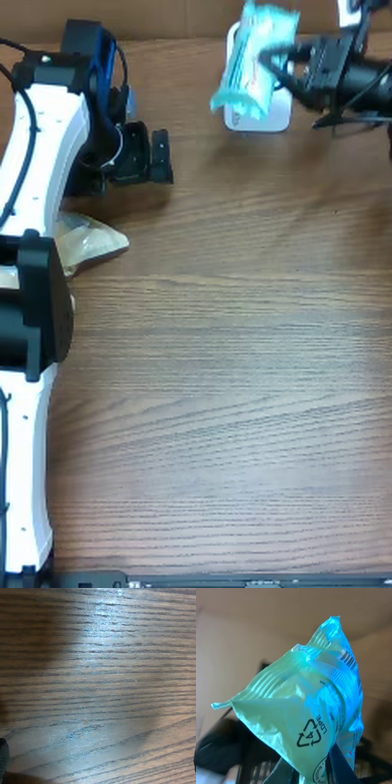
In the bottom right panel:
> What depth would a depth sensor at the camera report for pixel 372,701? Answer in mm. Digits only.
358
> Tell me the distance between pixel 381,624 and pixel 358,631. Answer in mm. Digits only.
94
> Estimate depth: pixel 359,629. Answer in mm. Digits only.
448
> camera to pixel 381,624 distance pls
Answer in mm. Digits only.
368
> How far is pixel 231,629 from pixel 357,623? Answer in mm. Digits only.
648
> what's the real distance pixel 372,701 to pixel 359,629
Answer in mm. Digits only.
204
